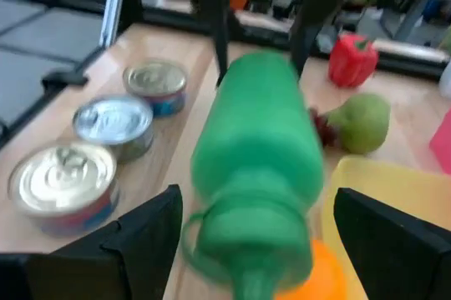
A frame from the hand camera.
**From the camera's view, does putting your hand on the right side of the orange at <325, 286> and pushing move the orange at <325, 286> toward the bottle at <256, 161>?**
yes

**After a quarter turn counterclockwise, is the bottle at <256, 161> above or below the orange at <325, 286>?**
below

